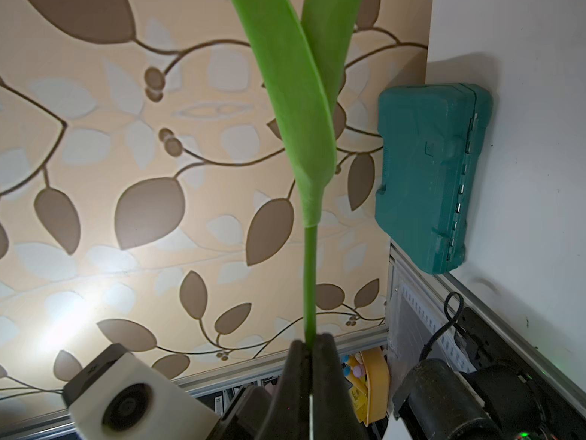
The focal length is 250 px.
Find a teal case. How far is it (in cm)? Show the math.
Position in the image: (433, 118)
Endpoints: (430, 273), (435, 85)
Span in the image = √((435 − 430)² + (273 − 85)²) = 188 px
Real span ≈ 23.6 cm
Distance from the camera = focal length × real span ÷ span in the image = 250 × 23.6 ÷ 188 = 31.4 cm
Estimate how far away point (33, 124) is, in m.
0.35
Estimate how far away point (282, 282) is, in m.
0.56
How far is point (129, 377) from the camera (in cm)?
13.7
